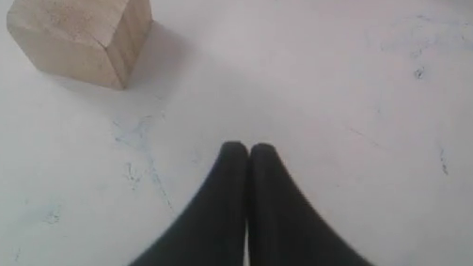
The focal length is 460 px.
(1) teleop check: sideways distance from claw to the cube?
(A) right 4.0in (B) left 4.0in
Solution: (B) left 4.0in
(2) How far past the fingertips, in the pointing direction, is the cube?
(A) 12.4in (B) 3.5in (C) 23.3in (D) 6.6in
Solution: (D) 6.6in
